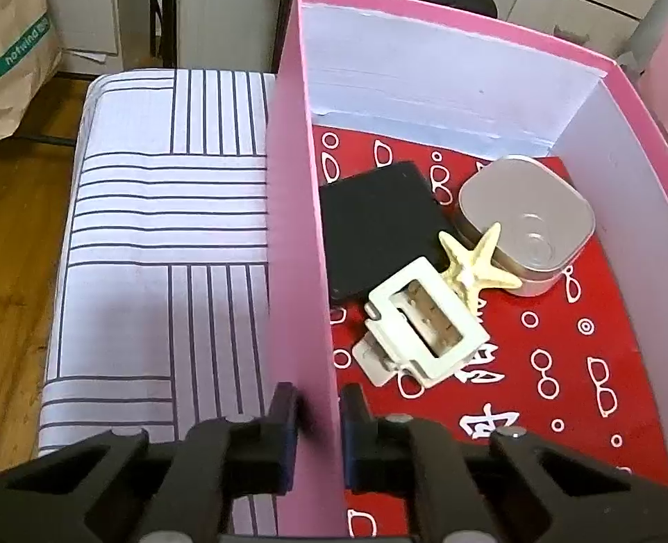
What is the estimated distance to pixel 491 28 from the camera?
260 millimetres

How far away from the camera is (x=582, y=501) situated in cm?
6.3

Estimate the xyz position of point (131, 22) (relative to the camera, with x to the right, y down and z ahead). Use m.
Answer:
(-0.481, -0.600, 1.084)

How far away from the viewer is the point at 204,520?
6.2cm

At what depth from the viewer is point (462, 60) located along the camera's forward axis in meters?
0.278

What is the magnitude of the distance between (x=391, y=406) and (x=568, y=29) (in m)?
1.154

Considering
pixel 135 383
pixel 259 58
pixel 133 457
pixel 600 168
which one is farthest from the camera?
pixel 259 58

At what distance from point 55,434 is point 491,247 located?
0.755ft

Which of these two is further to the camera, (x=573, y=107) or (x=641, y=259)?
(x=573, y=107)

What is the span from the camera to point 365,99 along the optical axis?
0.979 ft

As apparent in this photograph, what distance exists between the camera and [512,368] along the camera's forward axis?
255 millimetres

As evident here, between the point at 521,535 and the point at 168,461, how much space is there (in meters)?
0.059

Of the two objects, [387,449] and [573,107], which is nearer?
[387,449]

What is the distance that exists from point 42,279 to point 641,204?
3.271 ft

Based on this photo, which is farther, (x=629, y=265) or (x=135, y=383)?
(x=629, y=265)

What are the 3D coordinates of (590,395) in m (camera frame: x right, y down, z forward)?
(0.138, 0.066, 0.249)

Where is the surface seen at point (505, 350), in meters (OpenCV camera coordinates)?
(0.090, 0.041, 0.260)

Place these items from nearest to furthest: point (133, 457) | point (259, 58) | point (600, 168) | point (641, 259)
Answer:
point (133, 457) → point (641, 259) → point (600, 168) → point (259, 58)

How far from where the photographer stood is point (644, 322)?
0.855 feet

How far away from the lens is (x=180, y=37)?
1.008 metres

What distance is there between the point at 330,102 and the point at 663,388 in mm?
253

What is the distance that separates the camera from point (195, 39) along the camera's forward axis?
1.016 meters

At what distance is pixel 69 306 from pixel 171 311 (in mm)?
53
